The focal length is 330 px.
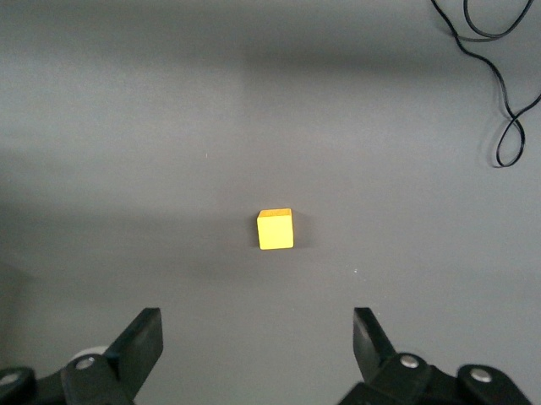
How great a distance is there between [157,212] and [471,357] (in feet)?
1.959

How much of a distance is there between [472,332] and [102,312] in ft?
2.149

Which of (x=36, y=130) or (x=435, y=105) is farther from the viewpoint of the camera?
(x=36, y=130)

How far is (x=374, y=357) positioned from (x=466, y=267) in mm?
508

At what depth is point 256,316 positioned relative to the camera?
0.575 m

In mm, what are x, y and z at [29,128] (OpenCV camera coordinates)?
(-403, -125, 536)

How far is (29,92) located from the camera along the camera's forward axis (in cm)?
52.5

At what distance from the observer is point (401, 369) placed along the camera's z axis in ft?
0.330

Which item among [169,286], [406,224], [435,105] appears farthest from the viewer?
[169,286]

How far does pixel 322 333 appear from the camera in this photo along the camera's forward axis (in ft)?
1.883

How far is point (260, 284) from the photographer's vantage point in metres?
0.563

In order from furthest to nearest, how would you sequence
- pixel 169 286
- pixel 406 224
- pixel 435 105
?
pixel 169 286 > pixel 406 224 > pixel 435 105

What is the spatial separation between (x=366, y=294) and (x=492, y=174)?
0.909 feet

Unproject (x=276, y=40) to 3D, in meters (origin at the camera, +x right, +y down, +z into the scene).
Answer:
(0.006, -0.247, 0.490)

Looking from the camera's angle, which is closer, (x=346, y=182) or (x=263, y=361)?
(x=346, y=182)

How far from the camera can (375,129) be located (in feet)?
1.656

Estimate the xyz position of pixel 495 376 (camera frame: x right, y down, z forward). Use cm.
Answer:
(6.4, 5.0, 9.4)

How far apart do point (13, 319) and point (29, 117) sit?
1.228 feet

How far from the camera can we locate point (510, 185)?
50.7 cm

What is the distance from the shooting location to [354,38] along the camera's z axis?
483mm

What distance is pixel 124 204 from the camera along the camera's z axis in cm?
55.1

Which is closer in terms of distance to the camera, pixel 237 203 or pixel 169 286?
pixel 237 203

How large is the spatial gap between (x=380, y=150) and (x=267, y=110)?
0.187m
